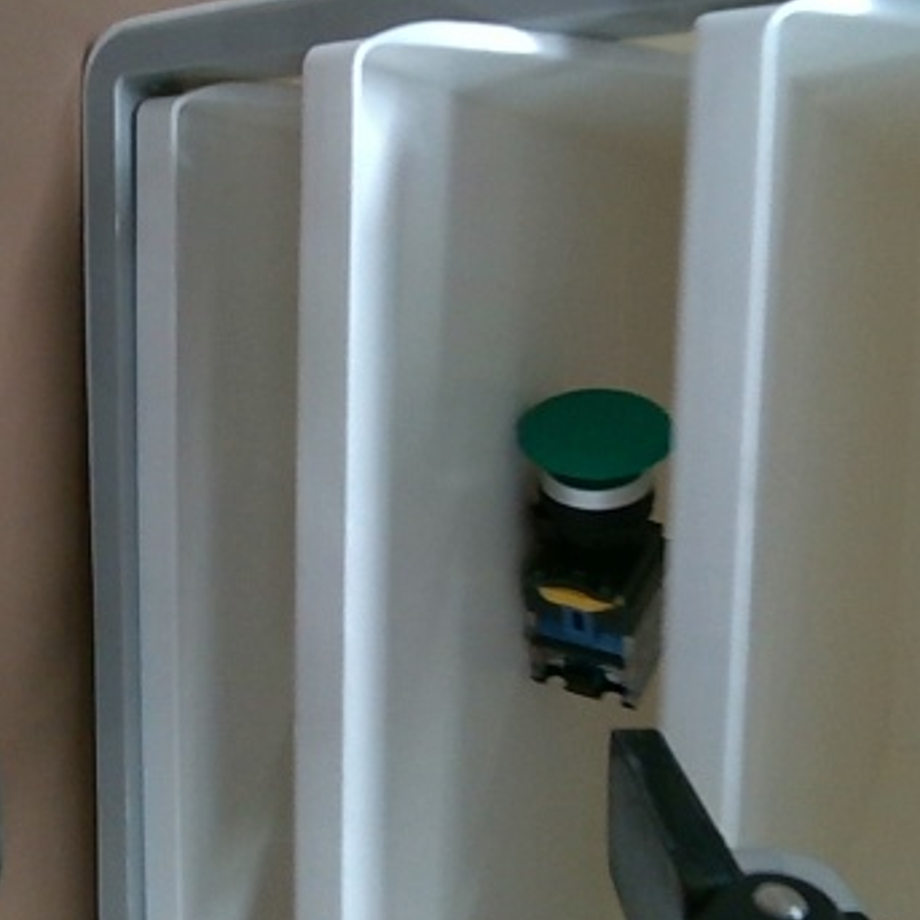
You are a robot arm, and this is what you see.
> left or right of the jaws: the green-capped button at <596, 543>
right
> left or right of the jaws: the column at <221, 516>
left
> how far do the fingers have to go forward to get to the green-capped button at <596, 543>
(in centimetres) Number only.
9.7
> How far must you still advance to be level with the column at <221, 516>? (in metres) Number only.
0.093
